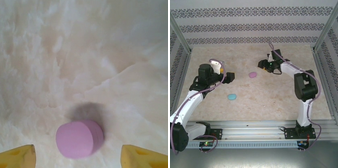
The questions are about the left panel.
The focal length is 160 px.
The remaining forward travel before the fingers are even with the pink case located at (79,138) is six centimetres.
